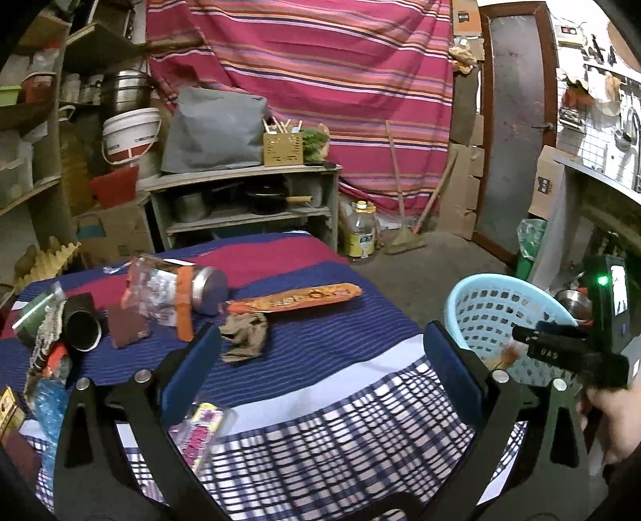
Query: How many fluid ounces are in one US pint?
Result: There are 16 US fluid ounces in one US pint.
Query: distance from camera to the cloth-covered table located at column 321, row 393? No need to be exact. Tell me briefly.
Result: 194 mm from the camera.
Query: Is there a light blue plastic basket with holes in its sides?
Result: Yes, on the right.
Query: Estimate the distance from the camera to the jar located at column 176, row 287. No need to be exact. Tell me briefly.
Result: It's about 240 mm away.
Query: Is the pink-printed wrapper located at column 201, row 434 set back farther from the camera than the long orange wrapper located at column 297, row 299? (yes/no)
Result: no
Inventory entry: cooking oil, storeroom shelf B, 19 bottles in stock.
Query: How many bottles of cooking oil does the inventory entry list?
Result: The entry lists 19 bottles of cooking oil.
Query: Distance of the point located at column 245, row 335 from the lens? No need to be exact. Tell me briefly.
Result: It's roughly 219 mm from the lens.
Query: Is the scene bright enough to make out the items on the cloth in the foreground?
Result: Yes, the lighting is good enough to see the items clearly.
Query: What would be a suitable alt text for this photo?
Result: A robot gripper's view of assorted items on a patterned cloth in a cluttered room with shelves and a striped pink curtain.
